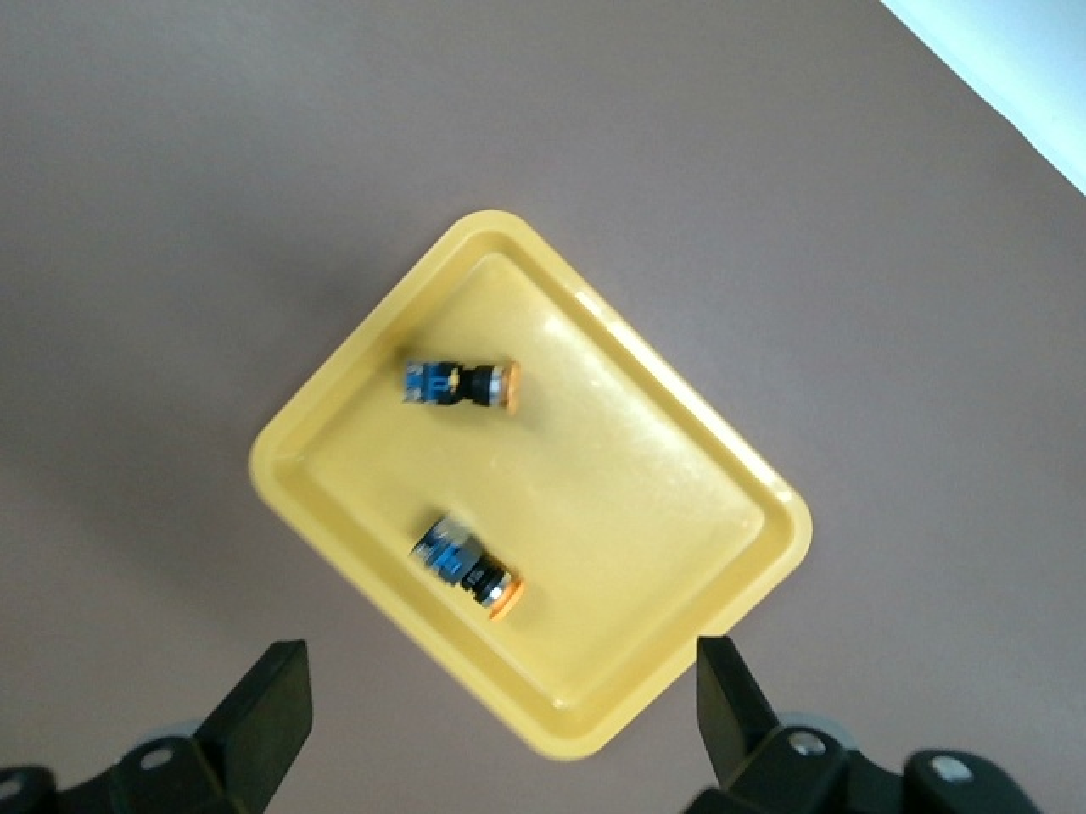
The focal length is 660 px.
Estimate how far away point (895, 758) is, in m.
0.498
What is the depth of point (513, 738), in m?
0.500
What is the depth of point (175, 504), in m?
0.484
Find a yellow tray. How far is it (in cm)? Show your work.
Location: (642, 524)
Edges: (397, 623), (661, 359)
Size in pixels = sqrt((661 - 397)^2 + (623 - 359)^2) = 373 px
Real size ≈ 26.2 cm
Depth = focal length * real size / size in pixels = 660 * 26.2 / 373 = 46.4 cm
